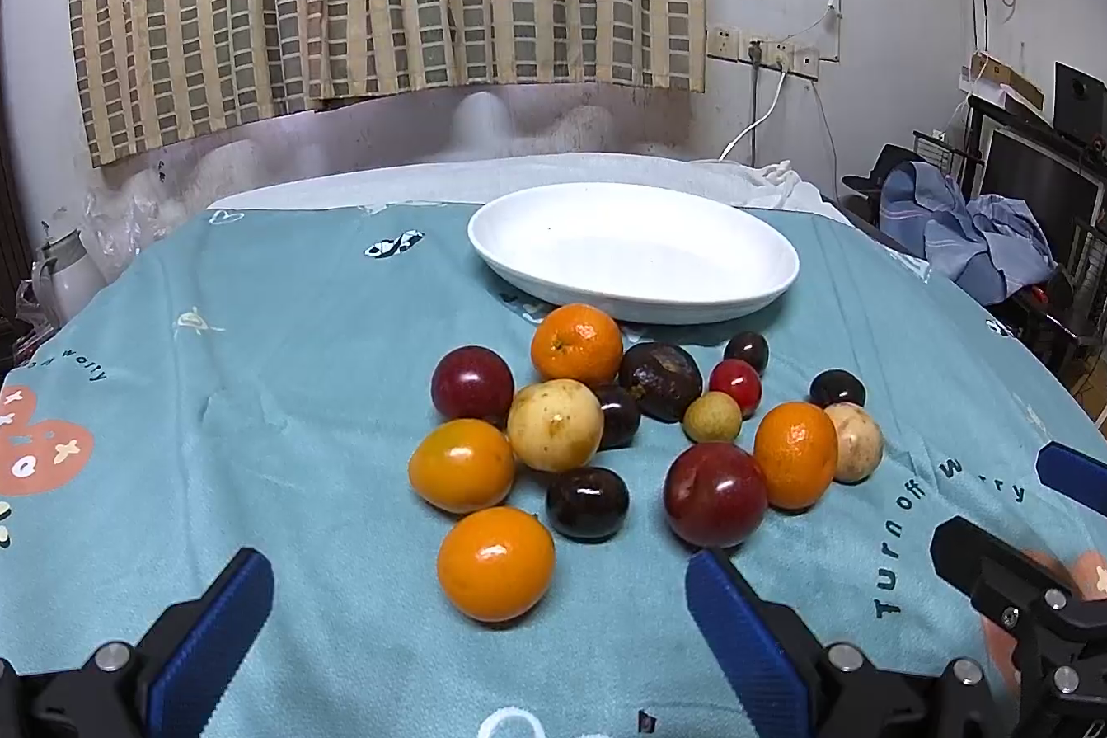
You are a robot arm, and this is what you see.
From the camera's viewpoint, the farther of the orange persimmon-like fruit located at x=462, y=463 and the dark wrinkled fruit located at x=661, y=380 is the dark wrinkled fruit.
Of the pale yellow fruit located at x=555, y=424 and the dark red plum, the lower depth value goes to the pale yellow fruit.
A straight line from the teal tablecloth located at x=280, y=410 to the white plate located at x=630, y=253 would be 11 inches long.
